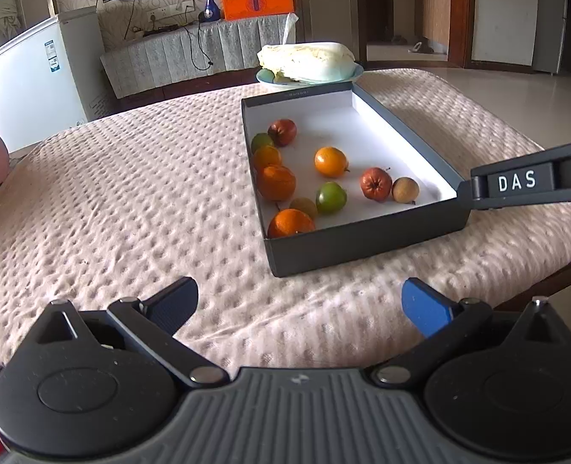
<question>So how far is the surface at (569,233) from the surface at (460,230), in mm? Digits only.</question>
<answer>130</answer>
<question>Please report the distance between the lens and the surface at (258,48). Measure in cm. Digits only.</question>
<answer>161</answer>
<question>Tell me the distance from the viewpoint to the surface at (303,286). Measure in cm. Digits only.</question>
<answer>24</answer>
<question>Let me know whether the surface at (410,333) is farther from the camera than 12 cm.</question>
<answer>Yes.</answer>
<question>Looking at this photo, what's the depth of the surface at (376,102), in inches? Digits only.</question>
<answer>15</answer>
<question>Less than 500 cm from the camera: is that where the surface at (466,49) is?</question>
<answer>Yes.</answer>
